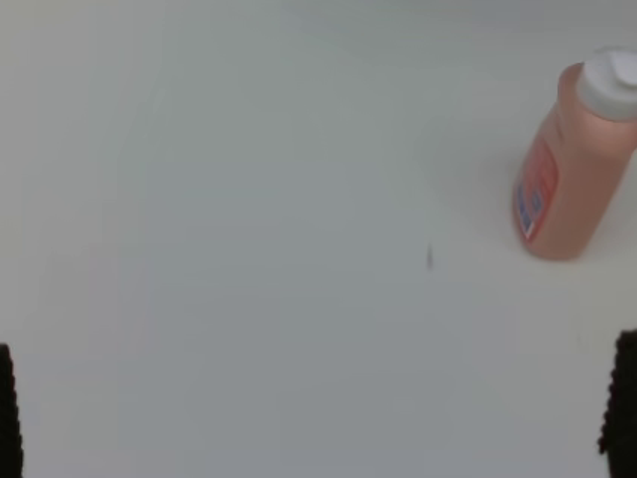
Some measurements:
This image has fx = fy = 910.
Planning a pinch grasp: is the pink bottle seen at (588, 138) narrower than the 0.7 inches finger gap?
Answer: Nope
